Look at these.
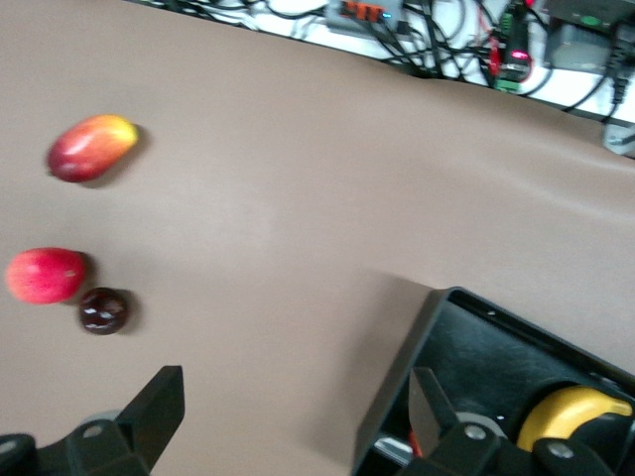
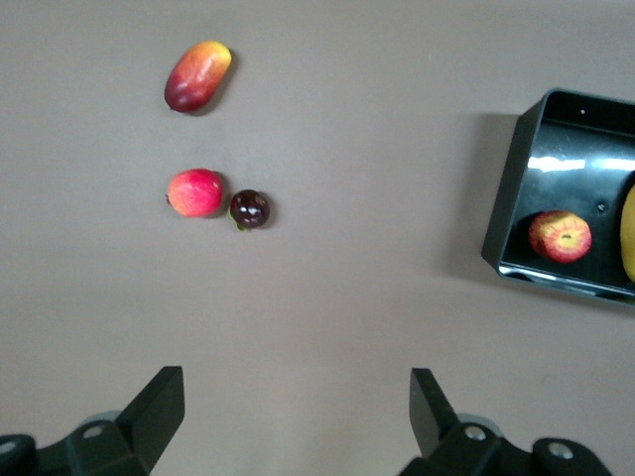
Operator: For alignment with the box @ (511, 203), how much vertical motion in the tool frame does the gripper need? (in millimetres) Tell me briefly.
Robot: Target offset 83 millimetres up.
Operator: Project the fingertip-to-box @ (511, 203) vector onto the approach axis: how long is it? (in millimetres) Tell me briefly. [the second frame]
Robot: Estimated 342 millimetres.
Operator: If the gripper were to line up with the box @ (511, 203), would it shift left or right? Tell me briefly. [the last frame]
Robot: Looks like right.
